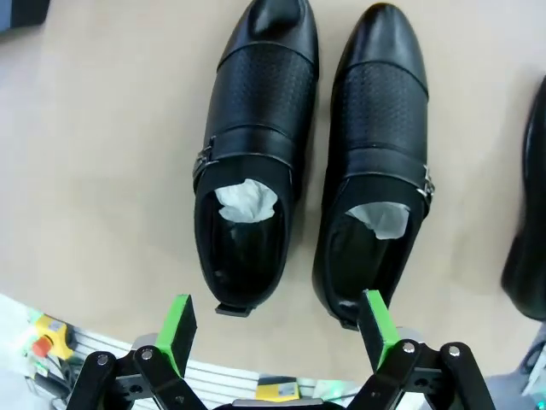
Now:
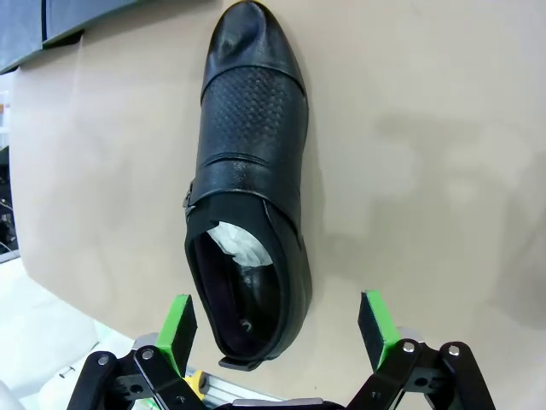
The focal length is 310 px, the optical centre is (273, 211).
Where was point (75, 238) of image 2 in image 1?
out of view
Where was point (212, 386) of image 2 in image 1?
[78, 343]
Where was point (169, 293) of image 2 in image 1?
[17, 250]
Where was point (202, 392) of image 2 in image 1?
[71, 348]
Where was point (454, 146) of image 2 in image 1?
[174, 125]
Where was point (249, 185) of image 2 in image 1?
moved
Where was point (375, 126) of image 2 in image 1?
[120, 116]
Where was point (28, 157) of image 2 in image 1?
out of view
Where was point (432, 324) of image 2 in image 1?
[179, 268]
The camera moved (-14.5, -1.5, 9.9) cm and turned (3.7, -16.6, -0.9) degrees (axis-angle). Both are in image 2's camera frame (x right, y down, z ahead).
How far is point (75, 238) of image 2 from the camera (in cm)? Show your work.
Same point in image 1: out of view, so can't triangulate
Estimated depth: about 37.8 cm
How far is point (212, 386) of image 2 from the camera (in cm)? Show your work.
Same point in image 1: (78, 343)
Lens distortion: too large to triangulate
Estimated depth: about 52.5 cm
